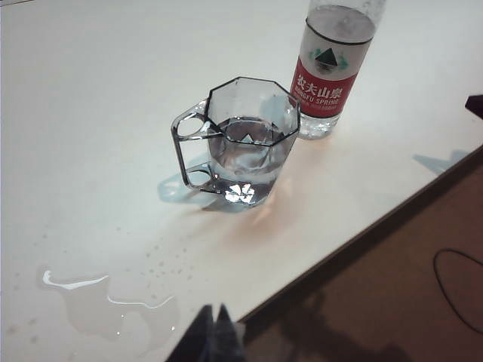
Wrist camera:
If the mug and the bottle at (341, 26) were both pushed leftward across the camera's view, which of the mug or the bottle at (341, 26) would be in the lead?
Answer:
The mug.
Shifting the bottle at (341, 26) which way, left or right in the camera view, would widen the horizontal gap between it and the mug?
Answer:
Right.
